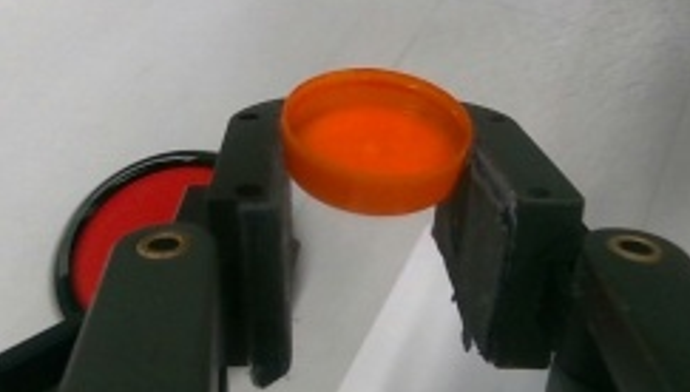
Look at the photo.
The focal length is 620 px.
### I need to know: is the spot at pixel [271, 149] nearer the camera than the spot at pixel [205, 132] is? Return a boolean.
True

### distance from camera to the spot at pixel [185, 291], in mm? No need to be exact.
67mm.

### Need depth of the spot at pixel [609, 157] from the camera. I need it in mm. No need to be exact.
193mm.

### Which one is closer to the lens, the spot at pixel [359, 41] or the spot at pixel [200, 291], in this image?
The spot at pixel [200, 291].

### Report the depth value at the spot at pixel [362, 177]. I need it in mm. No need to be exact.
88mm.

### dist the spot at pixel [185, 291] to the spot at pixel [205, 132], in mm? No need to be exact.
152mm.

